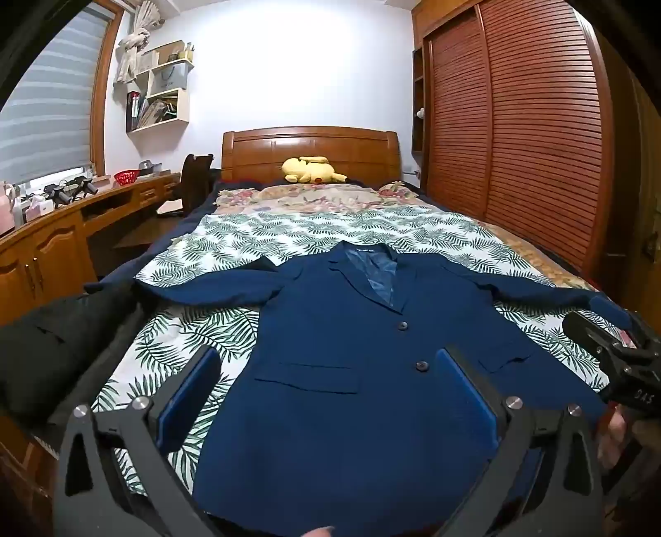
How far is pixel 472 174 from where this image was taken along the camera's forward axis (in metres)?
1.189

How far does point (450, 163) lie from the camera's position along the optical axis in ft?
4.584

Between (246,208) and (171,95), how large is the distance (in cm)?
135.0

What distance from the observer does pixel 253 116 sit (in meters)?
1.737

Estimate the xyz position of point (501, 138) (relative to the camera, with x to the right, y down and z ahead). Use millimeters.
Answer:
(836, -660, 883)

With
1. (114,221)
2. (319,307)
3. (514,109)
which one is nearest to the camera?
(319,307)

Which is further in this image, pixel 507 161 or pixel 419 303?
pixel 507 161

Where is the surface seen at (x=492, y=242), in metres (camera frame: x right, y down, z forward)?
(0.561, -0.111, 0.738)

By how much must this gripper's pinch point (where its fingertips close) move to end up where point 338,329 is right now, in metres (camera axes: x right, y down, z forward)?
(0.016, 0.053, 0.270)

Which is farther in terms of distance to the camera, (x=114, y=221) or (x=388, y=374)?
(x=114, y=221)

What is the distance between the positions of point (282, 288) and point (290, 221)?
0.609 m

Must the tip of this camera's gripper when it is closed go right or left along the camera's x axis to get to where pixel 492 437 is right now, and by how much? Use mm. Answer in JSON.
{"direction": "right", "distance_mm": 51}

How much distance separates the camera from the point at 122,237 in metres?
1.163

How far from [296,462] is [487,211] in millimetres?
1362

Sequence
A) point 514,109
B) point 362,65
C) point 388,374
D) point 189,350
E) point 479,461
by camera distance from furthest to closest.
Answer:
point 362,65 > point 514,109 > point 189,350 > point 388,374 > point 479,461

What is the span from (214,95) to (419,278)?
216.9 centimetres

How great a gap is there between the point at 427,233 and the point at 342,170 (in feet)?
4.132

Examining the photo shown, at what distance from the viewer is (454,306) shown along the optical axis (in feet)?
1.493

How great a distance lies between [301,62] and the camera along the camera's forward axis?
1.574 metres

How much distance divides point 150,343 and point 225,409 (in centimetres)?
21.1

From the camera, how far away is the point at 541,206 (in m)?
0.746

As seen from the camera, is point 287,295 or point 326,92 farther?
point 326,92

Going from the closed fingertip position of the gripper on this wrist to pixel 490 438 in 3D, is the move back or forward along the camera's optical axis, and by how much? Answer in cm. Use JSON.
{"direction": "back", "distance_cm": 7.6}

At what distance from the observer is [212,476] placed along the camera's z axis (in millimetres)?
160

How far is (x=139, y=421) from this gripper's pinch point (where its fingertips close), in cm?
9.8

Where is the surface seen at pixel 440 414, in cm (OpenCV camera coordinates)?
(12.8, 16.0, 24.0)

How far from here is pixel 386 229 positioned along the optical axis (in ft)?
3.015
